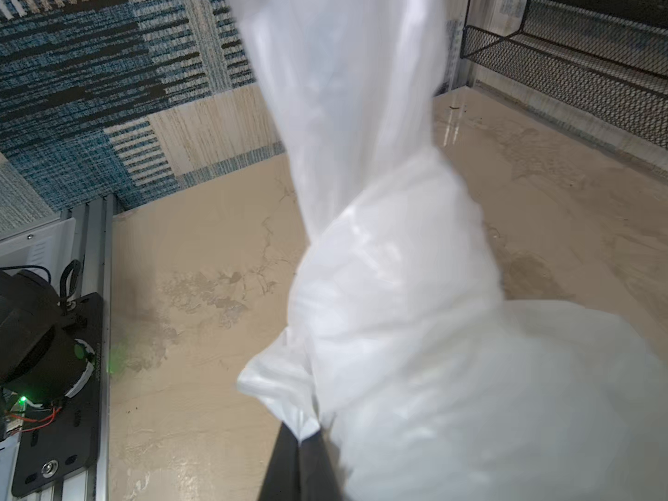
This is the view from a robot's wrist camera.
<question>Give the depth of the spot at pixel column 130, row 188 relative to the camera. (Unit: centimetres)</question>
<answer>Roughly 53.3cm</answer>
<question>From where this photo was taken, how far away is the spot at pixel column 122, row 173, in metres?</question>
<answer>Roughly 0.511m</answer>
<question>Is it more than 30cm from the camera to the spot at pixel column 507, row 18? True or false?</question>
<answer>True</answer>
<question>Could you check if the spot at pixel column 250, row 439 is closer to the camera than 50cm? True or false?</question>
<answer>True</answer>
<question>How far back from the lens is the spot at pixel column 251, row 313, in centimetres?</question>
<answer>Roughly 35.9cm</answer>
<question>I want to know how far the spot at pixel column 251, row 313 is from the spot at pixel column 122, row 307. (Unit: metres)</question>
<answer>Roughly 0.177m</answer>
